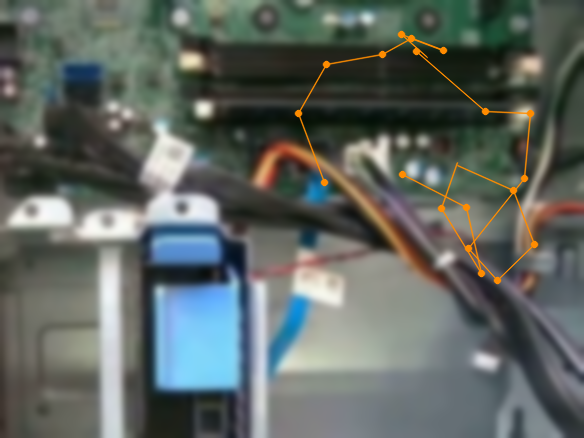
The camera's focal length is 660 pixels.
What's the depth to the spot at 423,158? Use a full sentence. From where the picture was taken, the spot at 423,158 is about 319 mm away.
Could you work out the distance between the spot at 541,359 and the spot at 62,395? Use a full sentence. The estimated distance from the spot at 62,395 to the spot at 541,359 is 206 mm.
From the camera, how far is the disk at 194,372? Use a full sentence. The range from the camera to the disk at 194,372 is 158 mm.
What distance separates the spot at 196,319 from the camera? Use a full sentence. The depth of the spot at 196,319 is 158 mm.
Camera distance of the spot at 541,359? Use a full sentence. The spot at 541,359 is at a depth of 228 mm.
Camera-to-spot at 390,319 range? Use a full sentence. In camera coordinates, the spot at 390,319 has a depth of 335 mm.
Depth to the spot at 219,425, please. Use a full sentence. From where the picture was taken, the spot at 219,425 is about 164 mm away.
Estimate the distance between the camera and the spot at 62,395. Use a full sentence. The camera sees the spot at 62,395 at a depth of 295 mm.
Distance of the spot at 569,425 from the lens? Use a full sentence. From the viewpoint of this photo, the spot at 569,425 is 217 mm away.
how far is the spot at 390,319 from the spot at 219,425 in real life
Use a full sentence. Between the spot at 219,425 and the spot at 390,319, the distance is 184 mm.
